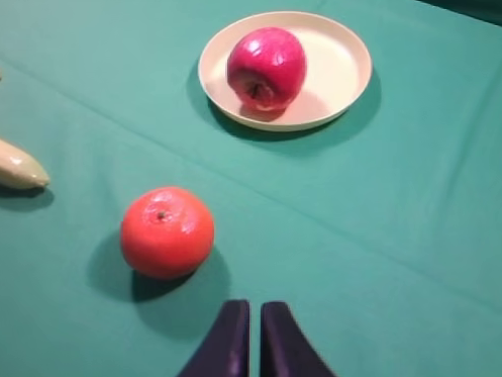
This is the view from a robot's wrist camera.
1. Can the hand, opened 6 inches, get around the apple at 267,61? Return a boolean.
True
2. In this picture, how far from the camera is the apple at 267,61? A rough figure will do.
I'd estimate 0.48 meters.
